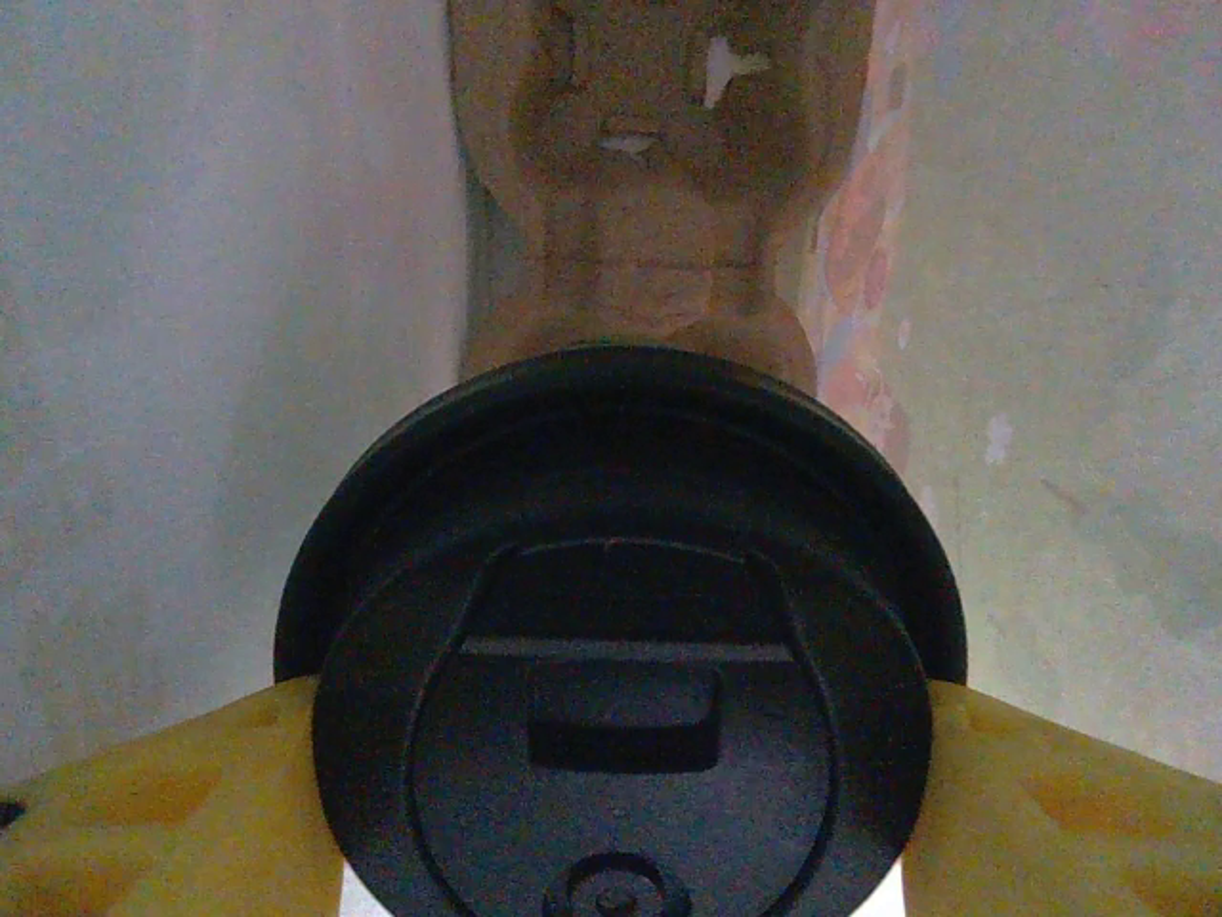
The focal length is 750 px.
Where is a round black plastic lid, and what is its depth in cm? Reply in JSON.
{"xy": [625, 616], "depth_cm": 7.2}
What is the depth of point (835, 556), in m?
0.072
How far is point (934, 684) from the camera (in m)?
0.089
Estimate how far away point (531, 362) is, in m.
0.085
